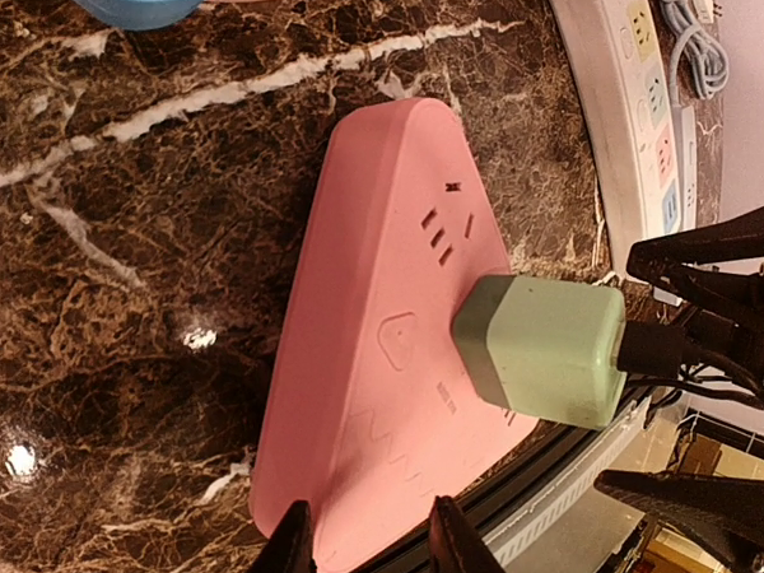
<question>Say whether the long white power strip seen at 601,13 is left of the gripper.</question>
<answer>no</answer>
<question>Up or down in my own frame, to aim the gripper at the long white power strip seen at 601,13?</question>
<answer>up</answer>
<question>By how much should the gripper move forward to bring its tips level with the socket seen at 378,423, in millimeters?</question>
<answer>19</answer>
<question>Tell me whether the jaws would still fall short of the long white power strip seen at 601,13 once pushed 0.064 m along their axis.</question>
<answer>yes</answer>
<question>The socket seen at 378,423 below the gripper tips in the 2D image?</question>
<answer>no</answer>
